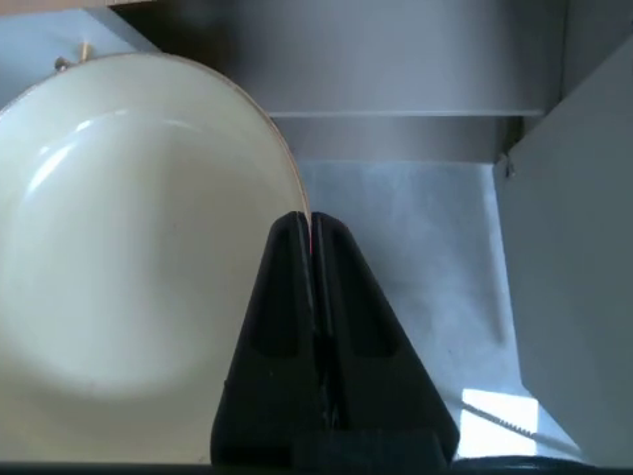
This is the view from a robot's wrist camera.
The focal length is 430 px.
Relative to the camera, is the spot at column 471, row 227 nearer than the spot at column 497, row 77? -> nope
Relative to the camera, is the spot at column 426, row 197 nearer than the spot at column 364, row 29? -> nope
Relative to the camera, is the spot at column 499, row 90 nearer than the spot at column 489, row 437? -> yep
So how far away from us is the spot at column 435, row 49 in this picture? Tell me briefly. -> About 555 millimetres.
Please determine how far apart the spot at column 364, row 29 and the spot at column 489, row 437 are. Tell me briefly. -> They're about 826 millimetres apart.
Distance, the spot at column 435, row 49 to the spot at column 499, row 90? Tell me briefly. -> The distance is about 92 millimetres.
